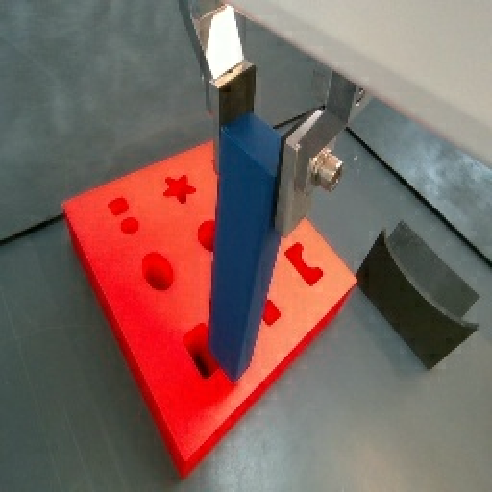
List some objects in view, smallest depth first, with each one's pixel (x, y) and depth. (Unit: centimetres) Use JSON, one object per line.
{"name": "red shape sorter block", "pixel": [143, 241], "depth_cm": 30.5}
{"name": "black curved block", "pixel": [419, 296], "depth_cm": 33.8}

